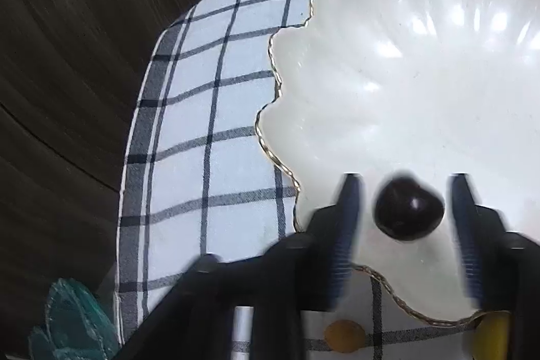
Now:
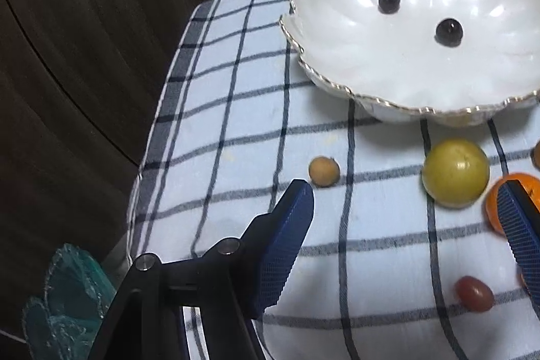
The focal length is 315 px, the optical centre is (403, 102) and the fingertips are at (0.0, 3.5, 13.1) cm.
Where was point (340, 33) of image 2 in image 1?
[351, 104]
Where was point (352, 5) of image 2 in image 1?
[367, 54]
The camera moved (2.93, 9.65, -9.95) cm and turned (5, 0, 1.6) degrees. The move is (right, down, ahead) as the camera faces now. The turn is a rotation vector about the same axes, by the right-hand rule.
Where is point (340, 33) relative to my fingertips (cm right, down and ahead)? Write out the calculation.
Same point in image 1: (351, 104)
Lens distortion: small
With the camera's turn undone = (351, 104) rotated by (-5, 0, -1.6) degrees = (351, 133)
Disparity in y = 133 - 33 = 100 px
Pixels from centre = 133 - 102 = 31 px
Depth = (focal length * move down - pixels from centre * move ahead) / disparity = (315 * 9.65 - 31 * (-9.95)) / 100 = (3039.75 - (-308.45)) / 100 = 3348.2 / 100 = 33.5 cm
Right of the camera ≈ -6.9 cm
Down from the camera ≈ -7.6 cm
Offset = (right, down, depth) - fingertips = (-6.9, -7.6, 33.5) - (0.0, 3.5, 13.1) = (-6.9, -11.1, 20.4) cm
Between the fingers? no
